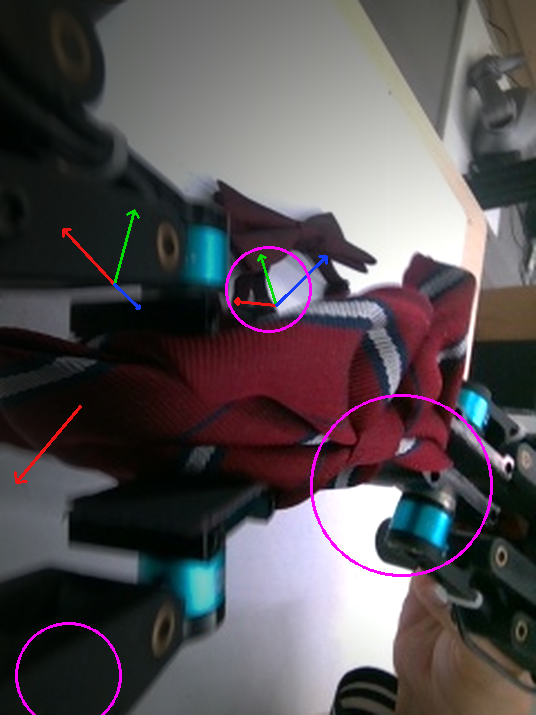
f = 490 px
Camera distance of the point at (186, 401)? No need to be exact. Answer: It's 8 cm away.
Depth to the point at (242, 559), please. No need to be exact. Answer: 30 cm.
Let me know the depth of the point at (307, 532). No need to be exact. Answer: Roughly 35 cm.
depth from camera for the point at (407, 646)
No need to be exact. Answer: Its depth is about 23 cm.
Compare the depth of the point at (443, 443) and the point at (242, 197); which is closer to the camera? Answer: The point at (443, 443) is the nearer one.
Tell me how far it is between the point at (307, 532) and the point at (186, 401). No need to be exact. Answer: About 29 cm.
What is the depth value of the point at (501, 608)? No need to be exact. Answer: It's roughly 14 cm from the lens.
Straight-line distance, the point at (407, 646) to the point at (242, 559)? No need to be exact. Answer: Around 11 cm.
